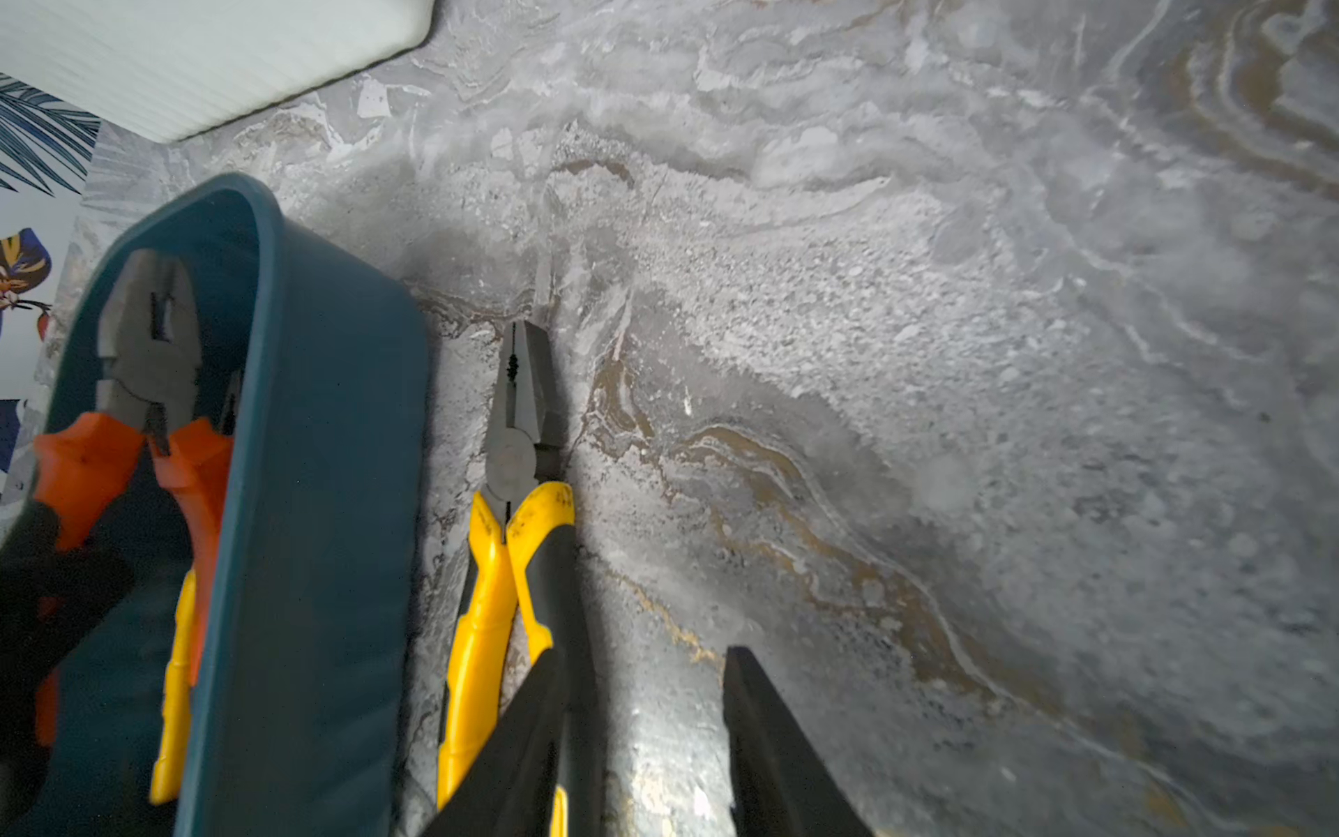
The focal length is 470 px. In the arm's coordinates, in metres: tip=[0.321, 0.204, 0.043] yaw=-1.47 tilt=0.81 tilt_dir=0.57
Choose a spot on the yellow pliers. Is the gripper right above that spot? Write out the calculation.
Yellow pliers: pixel (523, 515)
Spot straight below the gripper: (706, 642)
Offset right in the image ≈ -0.049 m
Offset up in the image ≈ 0.031 m
Image right, in the arm's axes = (cos(yaw), sin(yaw)) = (cos(-1.47), sin(-1.47)) = (0.101, -0.995)
Image up, in the arm's axes = (-sin(yaw), cos(yaw)) = (0.995, 0.101)
Move = offset right × image right + offset up × image up = -0.049 × (0.101, -0.995) + 0.031 × (0.995, 0.101) = (0.026, 0.052) m
Goal = tip + move = (0.321, 0.204) + (0.026, 0.052) = (0.347, 0.256) m
Distance to move = √(0.026² + 0.052²) = 0.058 m
Lined up (within 0.02 m)? 0.058 ≥ 0.02, so no
